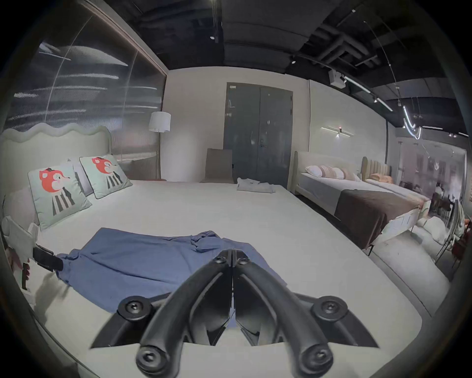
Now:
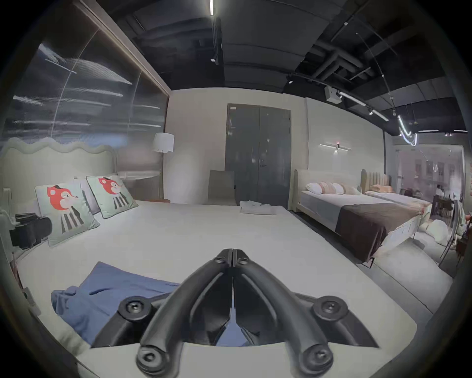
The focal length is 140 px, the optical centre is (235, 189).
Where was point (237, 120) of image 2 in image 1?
[237, 100]
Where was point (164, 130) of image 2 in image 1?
[160, 110]
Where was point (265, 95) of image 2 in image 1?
[266, 75]
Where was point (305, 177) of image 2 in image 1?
[305, 159]
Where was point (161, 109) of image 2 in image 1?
[158, 89]
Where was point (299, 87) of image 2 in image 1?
[302, 69]
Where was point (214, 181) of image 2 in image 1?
[212, 160]
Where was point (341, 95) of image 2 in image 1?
[345, 80]
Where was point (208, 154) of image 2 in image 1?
[207, 134]
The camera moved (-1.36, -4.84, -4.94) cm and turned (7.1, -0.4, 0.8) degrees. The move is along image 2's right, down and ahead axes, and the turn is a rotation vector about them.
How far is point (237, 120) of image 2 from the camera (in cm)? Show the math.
Same point in image 1: (237, 100)
Lens distortion: too large to triangulate
Depth: about 276.7 cm
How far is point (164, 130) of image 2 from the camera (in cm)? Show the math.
Same point in image 1: (160, 110)
Lens distortion: too large to triangulate
Depth: about 268.5 cm
